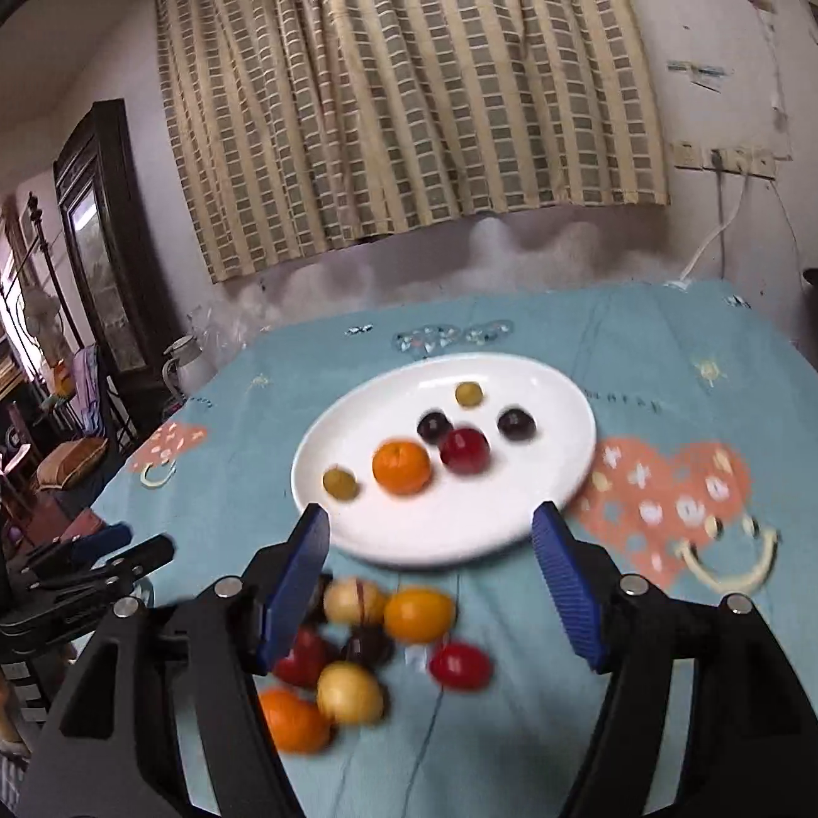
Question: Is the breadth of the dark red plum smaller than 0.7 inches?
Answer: No.

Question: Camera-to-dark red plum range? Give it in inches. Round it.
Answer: 12 inches.

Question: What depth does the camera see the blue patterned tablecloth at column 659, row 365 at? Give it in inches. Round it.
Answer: 14 inches.

